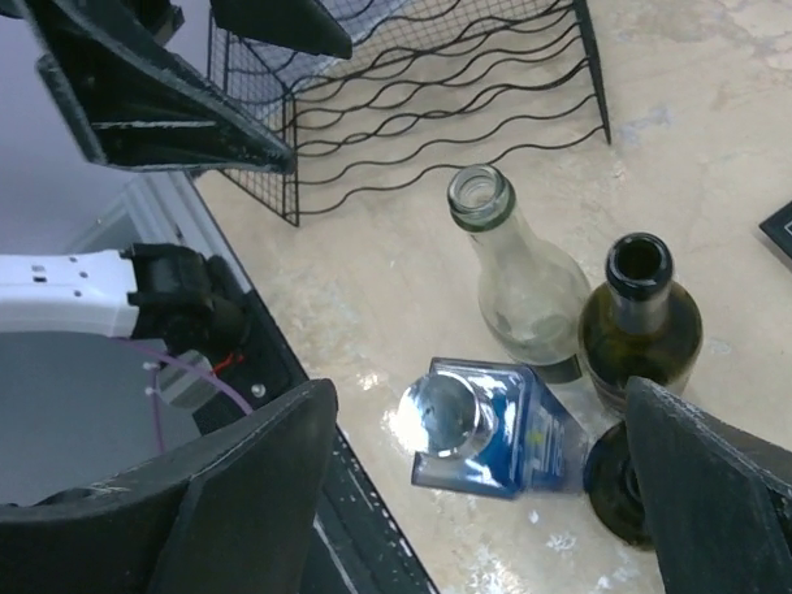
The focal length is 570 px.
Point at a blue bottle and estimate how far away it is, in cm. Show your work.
Pixel: (503, 445)
Opposite edges: (486, 495), (498, 365)
Apparent span = √((498 - 486)² + (495 - 365)²) = 131 px
Physical span ≈ 5.7 cm
Depth = focal length × physical span / apparent span = 570 × 5.7 / 131 = 24.8 cm
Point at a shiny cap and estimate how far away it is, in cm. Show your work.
Pixel: (437, 406)
Opposite edges: (421, 377), (459, 448)
Apparent span = √((459 - 421)² + (448 - 377)²) = 81 px
Physical span ≈ 3.2 cm
Depth = focal length × physical span / apparent span = 570 × 3.2 / 81 = 22.5 cm
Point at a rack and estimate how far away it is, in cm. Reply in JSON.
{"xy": [399, 113], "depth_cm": 66.7}
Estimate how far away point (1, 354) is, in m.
0.712
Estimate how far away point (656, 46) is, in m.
0.605
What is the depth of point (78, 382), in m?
0.666
